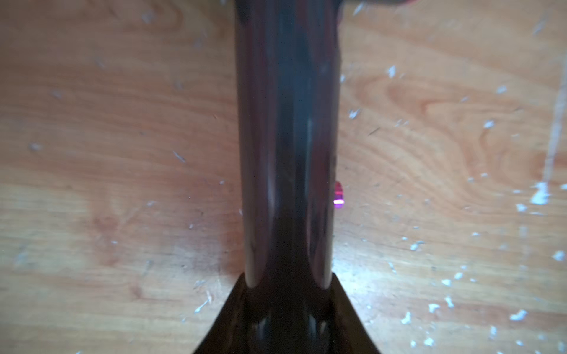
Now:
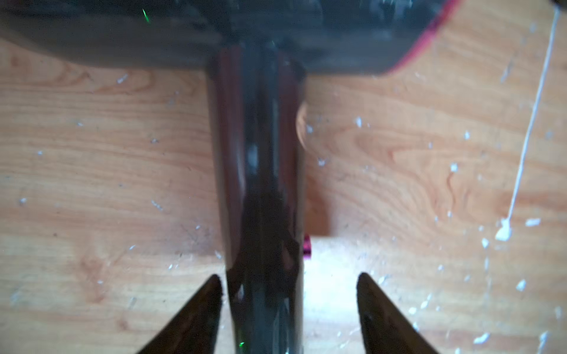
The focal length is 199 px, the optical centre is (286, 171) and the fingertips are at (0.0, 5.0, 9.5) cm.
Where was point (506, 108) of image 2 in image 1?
[540, 63]
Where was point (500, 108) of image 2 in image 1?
[535, 62]
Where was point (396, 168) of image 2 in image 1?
[429, 123]
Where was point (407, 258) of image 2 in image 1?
[440, 223]
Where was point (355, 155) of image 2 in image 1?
[388, 108]
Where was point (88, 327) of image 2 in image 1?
[98, 293]
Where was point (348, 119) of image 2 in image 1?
[380, 68]
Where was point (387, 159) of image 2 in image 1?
[420, 113]
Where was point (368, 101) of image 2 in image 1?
[401, 50]
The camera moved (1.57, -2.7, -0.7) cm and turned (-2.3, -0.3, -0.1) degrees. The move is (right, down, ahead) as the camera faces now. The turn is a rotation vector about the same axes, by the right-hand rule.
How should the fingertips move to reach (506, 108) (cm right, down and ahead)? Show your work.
Match in image 1: (540, 63)
Lens distortion: small
Without the rotation = (540, 63) rotated by (2.3, 0.3, 0.1) degrees = (549, 52)
Parallax in y = 52 - 108 = -56 px
Pixels from centre = 52 - 171 = -119 px
Depth = (focal length * move down - pixels from centre * move ahead) / parallax = (199 * (-2.7) - (-119) * (-0.7)) / (-56) = (-537.3 - 83.3) / (-56) = -620.6 / (-56) = 11.1 cm
Right of the camera: about 12.3 cm
Down from the camera: about -3.3 cm
Offset = (right, down, depth) - fingertips = (12.3, -3.3, 11.1) - (0.0, 5.0, 9.5) = (12.3, -8.3, 1.6) cm
Between the fingers? no
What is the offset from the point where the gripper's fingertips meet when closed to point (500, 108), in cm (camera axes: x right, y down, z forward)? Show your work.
Match in image 1: (535, 62)
Lens distortion: small
Without the rotation = (535, 62) rotated by (2.3, 0.3, 0.1) degrees = (544, 51)
Parallax in y = 51 - 108 = -57 px
Pixels from centre = 51 - 171 = -120 px
Depth = (focal length * move down - pixels from centre * move ahead) / parallax = (199 * (-2.7) - (-120) * (-0.7)) / (-57) = (-537.3 - 84) / (-57) = -621.3 / (-57) = 10.9 cm
Right of the camera: about 11.8 cm
Down from the camera: about -3.2 cm
Offset = (right, down, depth) - fingertips = (11.8, -3.2, 10.9) - (0.0, 5.0, 9.5) = (11.8, -8.2, 1.4) cm
Between the fingers? no
